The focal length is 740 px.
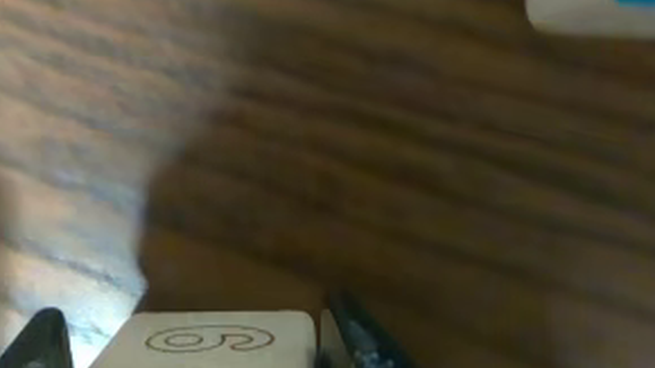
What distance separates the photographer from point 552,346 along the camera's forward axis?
0.121 meters

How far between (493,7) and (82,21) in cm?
6.4

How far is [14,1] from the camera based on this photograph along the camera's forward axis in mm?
113

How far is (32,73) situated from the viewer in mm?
114

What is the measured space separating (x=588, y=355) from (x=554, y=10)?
5.2cm

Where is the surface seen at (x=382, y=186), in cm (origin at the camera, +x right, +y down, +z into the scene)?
(0.8, 0.0, 11.7)

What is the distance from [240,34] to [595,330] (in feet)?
0.225

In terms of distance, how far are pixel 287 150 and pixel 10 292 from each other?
5.2cm

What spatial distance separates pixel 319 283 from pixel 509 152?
35 mm

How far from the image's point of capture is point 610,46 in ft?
0.381

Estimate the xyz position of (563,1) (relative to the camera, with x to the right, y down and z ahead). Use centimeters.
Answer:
(3.0, -2.4, 9.9)

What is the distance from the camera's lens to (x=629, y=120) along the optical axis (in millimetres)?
117

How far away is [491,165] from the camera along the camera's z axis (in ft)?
0.386

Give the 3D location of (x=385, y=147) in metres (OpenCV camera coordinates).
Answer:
(0.008, -0.006, 0.117)

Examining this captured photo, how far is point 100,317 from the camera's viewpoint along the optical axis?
119 mm

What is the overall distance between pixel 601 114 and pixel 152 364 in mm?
74

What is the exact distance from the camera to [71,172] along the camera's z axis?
0.116 meters

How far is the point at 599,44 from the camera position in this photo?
0.381 feet
